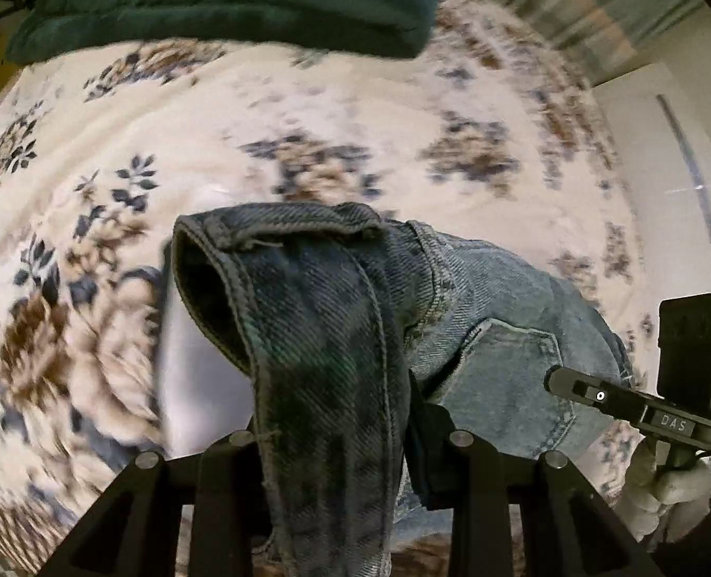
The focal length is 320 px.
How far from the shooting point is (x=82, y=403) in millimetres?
210

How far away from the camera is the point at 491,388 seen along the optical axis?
0.562 ft

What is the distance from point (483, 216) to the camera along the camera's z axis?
41.5 centimetres

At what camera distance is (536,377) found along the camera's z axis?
0.18 m

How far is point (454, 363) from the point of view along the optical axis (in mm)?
158

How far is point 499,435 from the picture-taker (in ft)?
0.58

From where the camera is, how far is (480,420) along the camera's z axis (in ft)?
0.56

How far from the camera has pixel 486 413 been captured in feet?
0.56

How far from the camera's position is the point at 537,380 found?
18.4cm
